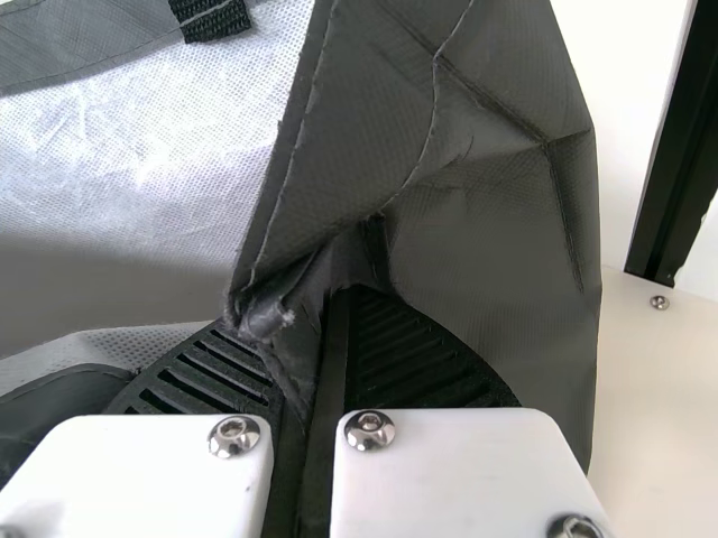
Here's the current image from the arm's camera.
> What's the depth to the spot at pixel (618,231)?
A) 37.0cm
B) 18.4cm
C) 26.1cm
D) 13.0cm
A) 37.0cm
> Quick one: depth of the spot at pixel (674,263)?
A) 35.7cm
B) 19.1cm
A) 35.7cm
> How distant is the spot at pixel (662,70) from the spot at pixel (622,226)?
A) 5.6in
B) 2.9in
A) 5.6in
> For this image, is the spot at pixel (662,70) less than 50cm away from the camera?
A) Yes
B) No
A) Yes
